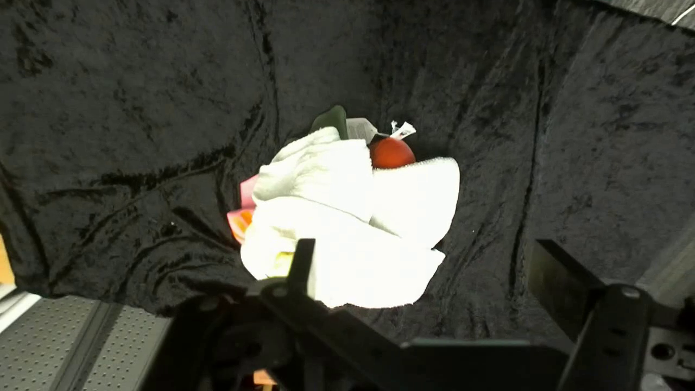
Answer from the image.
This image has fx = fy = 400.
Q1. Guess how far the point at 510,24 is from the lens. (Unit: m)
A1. 0.44m

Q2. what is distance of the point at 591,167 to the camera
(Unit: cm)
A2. 53cm

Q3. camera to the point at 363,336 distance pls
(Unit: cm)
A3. 9cm

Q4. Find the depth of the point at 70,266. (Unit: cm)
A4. 62cm

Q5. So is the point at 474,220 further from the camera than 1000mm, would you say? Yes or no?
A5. no

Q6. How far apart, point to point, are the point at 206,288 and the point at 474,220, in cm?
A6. 43cm

